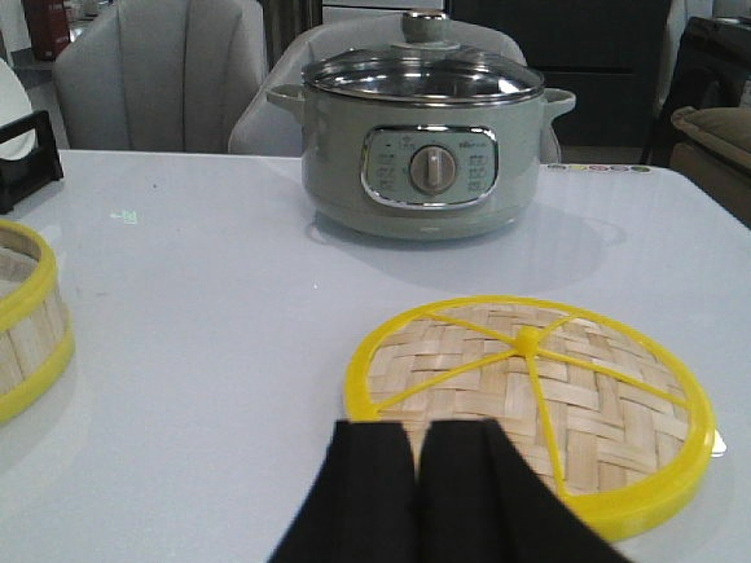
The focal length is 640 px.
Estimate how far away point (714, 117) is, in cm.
152.1
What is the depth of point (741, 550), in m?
0.312
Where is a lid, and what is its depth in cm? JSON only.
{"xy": [570, 390], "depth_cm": 35.8}
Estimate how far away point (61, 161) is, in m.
0.805
